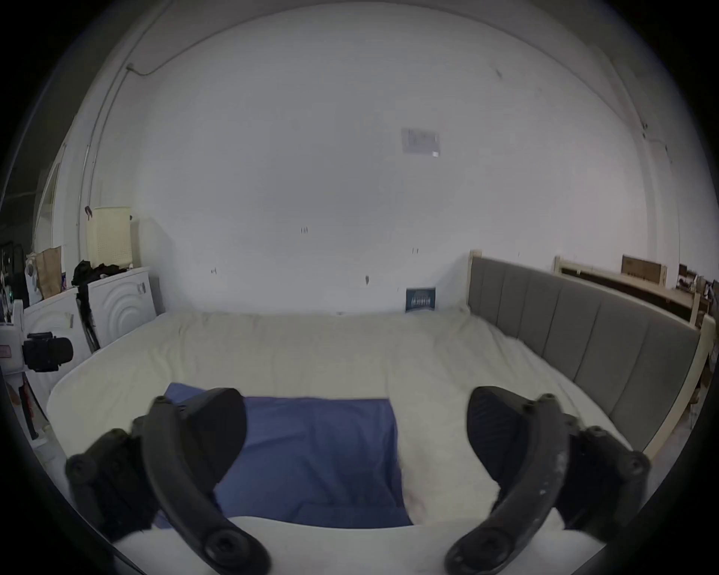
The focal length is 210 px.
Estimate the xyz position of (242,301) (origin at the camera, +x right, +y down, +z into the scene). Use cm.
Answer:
(-73.7, 8.6, 120.4)

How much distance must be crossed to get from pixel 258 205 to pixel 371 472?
4.217ft

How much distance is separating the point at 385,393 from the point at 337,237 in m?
0.84

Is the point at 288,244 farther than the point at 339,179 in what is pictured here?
Yes

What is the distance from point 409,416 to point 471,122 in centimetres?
153.8

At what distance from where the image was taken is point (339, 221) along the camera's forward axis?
3.635ft

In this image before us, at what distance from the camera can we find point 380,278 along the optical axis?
117.8cm

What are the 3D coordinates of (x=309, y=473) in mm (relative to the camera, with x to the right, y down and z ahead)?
(-93, 344, 290)

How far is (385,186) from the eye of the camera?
1.06 metres

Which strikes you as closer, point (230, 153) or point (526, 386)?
point (526, 386)

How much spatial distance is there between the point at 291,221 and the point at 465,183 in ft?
3.35

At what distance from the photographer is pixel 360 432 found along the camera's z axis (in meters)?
0.38

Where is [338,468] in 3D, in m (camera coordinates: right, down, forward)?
(-0.039, 0.337, 0.302)

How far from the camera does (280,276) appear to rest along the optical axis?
1172 millimetres

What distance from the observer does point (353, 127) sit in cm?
97.5

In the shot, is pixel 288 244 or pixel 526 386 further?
pixel 288 244

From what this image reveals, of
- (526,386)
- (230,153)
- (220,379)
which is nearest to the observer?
(526,386)

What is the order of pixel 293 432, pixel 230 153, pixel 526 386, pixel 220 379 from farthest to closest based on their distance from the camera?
1. pixel 230 153
2. pixel 220 379
3. pixel 526 386
4. pixel 293 432

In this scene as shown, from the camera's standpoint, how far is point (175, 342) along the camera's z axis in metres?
0.71

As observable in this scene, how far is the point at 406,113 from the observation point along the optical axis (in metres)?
0.94

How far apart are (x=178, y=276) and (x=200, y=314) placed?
411 millimetres

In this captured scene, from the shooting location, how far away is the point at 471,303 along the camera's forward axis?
1.04 m

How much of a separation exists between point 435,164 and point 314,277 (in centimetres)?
94.7
